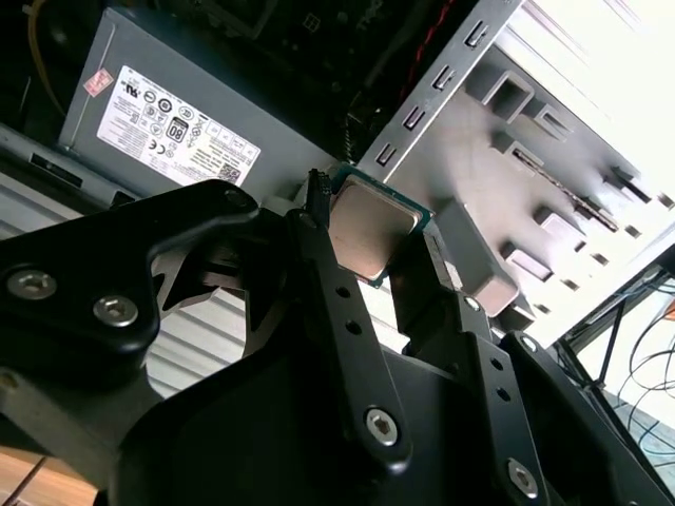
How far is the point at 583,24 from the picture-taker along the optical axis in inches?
12.97

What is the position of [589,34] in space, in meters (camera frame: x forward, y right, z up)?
(0.333, 0.204, 0.174)

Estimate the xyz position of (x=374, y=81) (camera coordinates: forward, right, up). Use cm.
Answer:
(33.8, 3.1, 13.6)

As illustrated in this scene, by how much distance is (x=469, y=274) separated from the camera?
0.299 metres

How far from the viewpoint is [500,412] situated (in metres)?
0.081

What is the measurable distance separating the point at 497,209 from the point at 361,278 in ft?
0.935

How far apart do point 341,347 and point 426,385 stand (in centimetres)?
2.4

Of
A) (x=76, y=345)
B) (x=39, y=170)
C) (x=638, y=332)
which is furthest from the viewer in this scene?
(x=638, y=332)

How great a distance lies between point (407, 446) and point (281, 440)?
20 millimetres

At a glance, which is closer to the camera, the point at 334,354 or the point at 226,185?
the point at 334,354

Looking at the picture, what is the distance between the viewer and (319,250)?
4.07 inches

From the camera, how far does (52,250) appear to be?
7.2 cm

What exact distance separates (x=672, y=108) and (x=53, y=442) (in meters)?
0.475

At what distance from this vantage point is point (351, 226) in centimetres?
15.1

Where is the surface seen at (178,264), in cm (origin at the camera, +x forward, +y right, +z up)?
(9.5, -3.6, -0.3)

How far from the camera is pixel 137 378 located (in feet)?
0.230

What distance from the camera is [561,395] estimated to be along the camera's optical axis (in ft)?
0.329

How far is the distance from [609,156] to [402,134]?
278mm

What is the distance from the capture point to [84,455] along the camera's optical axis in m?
0.063

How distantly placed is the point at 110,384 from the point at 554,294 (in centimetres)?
48.2

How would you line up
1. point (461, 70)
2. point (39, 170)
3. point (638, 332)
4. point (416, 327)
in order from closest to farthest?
point (416, 327)
point (461, 70)
point (39, 170)
point (638, 332)

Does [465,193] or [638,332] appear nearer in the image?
[465,193]

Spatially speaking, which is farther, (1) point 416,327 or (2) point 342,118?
(2) point 342,118
